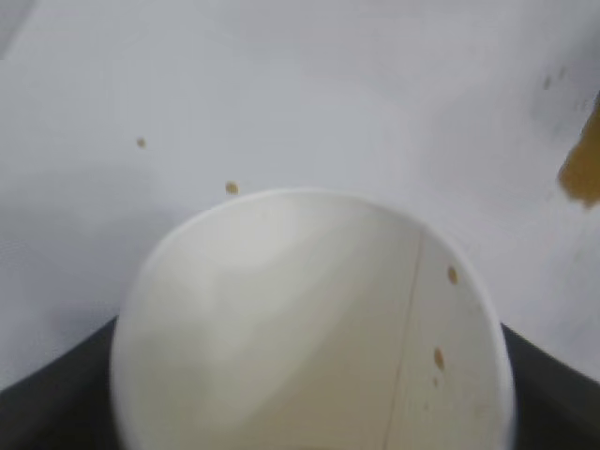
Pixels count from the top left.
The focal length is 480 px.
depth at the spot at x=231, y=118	11.9 inches
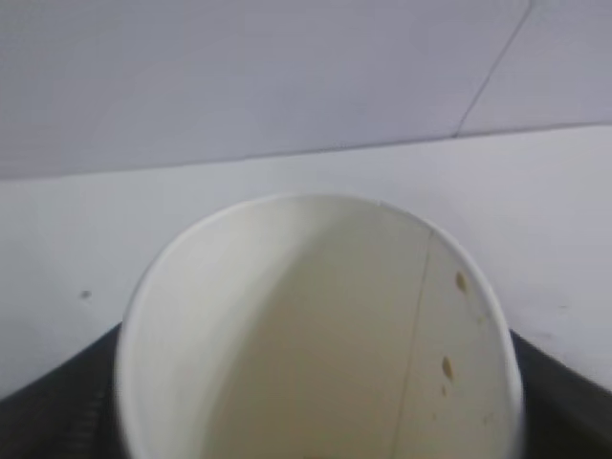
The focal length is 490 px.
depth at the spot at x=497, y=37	15.5 inches
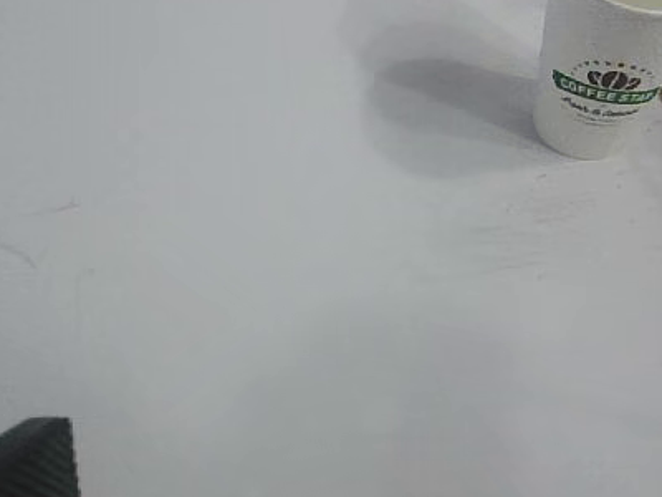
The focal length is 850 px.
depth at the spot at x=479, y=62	20.2 inches
